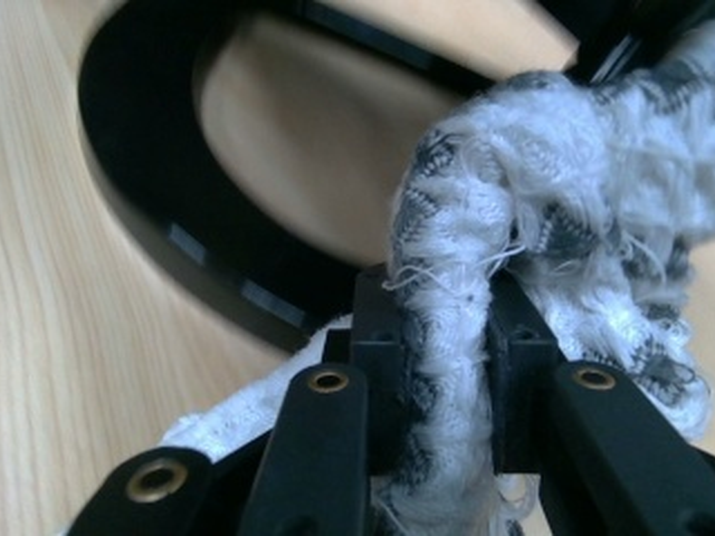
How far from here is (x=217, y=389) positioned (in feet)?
0.46

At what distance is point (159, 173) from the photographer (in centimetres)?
17.0

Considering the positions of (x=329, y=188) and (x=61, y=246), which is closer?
(x=61, y=246)

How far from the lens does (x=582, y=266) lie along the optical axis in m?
0.09

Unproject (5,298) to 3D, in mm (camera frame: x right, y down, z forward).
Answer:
(-94, 8, 135)

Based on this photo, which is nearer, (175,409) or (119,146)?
(175,409)

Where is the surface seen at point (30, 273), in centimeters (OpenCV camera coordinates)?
(-9.1, 0.2, 14.2)

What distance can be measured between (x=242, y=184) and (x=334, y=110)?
0.08m

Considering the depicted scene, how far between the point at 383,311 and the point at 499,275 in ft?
0.09

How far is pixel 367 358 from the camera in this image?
75 mm

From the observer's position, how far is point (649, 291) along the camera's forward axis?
0.316ft

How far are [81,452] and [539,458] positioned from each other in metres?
0.10

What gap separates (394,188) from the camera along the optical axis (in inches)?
8.70

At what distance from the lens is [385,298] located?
0.288 feet

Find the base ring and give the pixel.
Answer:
(141,190)

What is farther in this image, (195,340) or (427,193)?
(195,340)

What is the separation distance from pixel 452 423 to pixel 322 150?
0.17 m

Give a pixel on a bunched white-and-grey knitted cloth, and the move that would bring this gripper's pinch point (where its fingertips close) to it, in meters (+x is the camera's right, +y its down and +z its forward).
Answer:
[541,224], offset (0.017, -0.015, -0.024)

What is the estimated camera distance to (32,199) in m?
0.16
